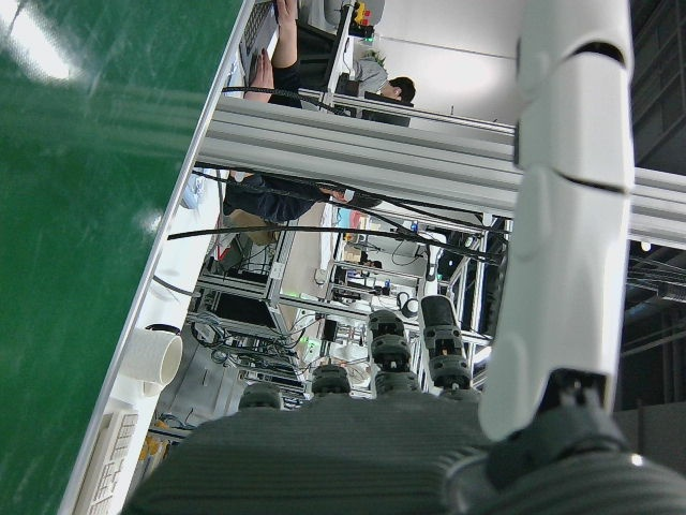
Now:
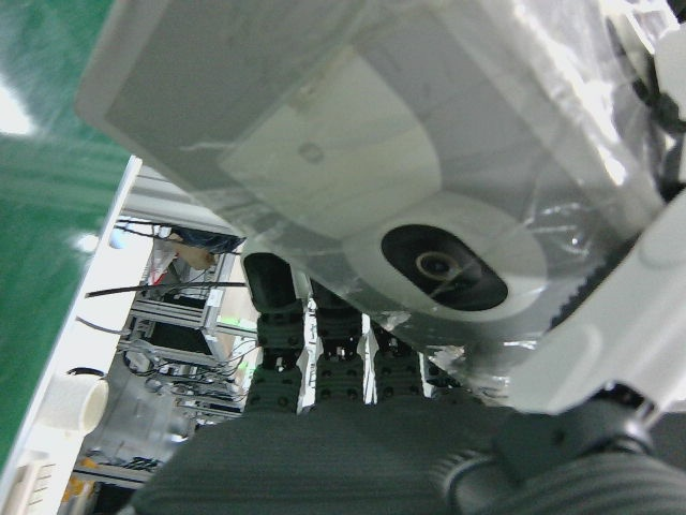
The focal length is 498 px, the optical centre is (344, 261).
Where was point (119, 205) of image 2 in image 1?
[203, 130]
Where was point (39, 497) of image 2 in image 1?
[123, 443]
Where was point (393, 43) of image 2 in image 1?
out of view
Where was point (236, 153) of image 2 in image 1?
out of view
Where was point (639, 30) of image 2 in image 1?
out of view
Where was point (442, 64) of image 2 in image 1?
out of view
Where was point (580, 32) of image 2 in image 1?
out of view
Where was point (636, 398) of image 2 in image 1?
on the gripper
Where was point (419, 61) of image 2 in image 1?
out of view
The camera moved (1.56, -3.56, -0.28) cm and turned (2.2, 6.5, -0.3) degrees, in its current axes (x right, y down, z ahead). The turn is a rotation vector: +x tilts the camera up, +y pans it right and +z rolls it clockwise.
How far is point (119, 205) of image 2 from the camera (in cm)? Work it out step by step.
In image 1: (203, 130)
Lens distortion: small
Corrected for the turn = (203, 130) rotated by (-2.2, -6.5, 0.3) degrees = (142, 145)
Disparity in y = 145 - 205 = -60 px
Pixels from centre = 145 - 261 = -116 px
Depth = (focal length * move down - pixels from centre * move ahead) / disparity = (498 * (-3.56) - (-116) * (-0.28)) / (-60) = (-1772.88 - 32.48) / (-60) = -1805.36 / (-60) = 30.1 cm
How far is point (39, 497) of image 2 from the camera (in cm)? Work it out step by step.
In image 1: (123, 443)
Lens distortion: small
Corrected for the turn = (123, 443) rotated by (-2.2, -6.5, 0.3) degrees = (46, 475)
Disparity in y = 475 - 497 = -22 px
Pixels from centre = 475 - 261 = 214 px
Depth = (focal length * move down - pixels from centre * move ahead) / disparity = (498 * (-3.56) - 214 * (-0.28)) / (-22) = (-1772.88 - (-59.92)) / (-22) = -1712.96 / (-22) = 77.9 cm
